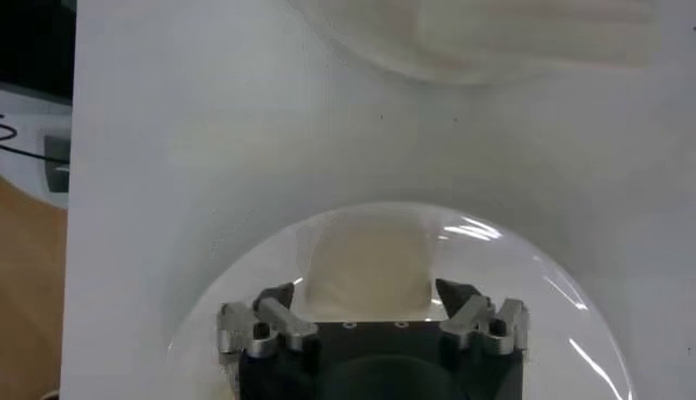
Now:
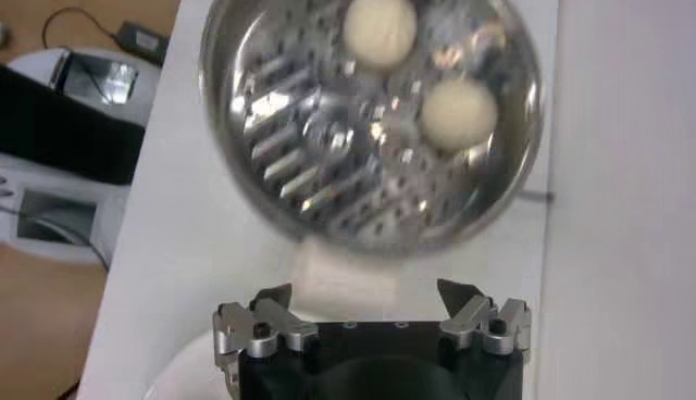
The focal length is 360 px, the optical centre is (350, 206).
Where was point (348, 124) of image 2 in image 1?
out of view
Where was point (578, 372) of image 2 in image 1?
out of view
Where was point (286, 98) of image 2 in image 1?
out of view
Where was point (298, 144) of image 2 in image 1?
out of view
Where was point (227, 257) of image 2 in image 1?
[265, 126]
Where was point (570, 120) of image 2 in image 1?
out of view
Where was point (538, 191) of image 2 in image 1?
out of view
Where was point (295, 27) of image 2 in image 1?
out of view
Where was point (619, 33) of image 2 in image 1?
out of view
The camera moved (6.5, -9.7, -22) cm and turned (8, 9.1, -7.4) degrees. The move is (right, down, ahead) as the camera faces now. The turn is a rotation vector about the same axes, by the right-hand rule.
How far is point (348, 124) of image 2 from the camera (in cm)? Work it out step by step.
In image 1: out of view, so can't triangulate
Depth ≈ 36.2 cm
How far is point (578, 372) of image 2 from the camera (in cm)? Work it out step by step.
In image 1: out of view, so can't triangulate
Depth ≈ 45.1 cm
